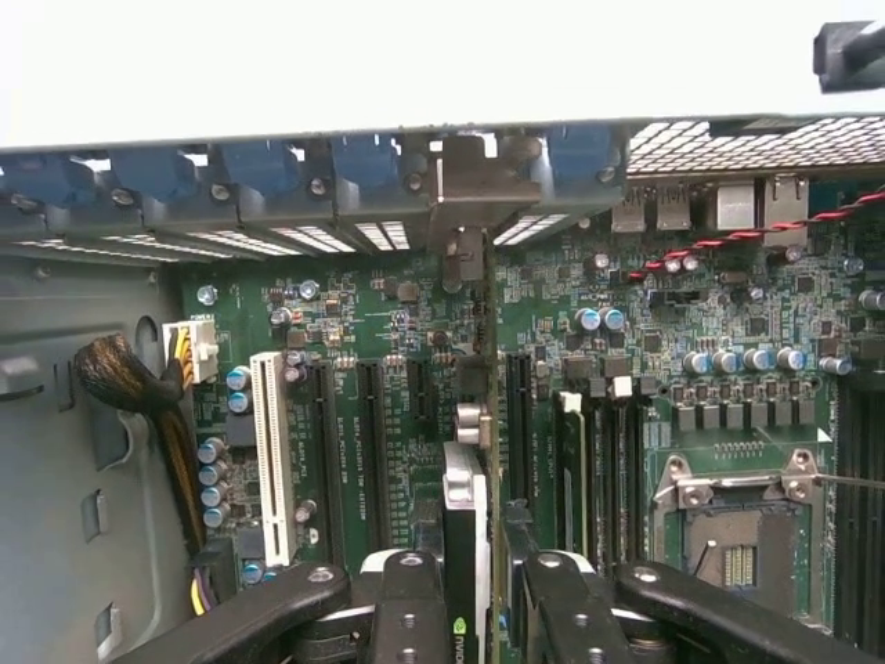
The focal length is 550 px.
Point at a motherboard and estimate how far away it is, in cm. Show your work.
Location: (665, 381)
Edges: (195, 423), (838, 423)
Size in the image = 838 - 195 = 643 px
Real size ≈ 27.6 cm
Distance = focal length * real size / size in the image = 550 * 27.6 / 643 = 23.6 cm
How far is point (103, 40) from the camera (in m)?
0.071
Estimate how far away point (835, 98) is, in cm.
7.6
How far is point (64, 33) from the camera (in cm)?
7.1
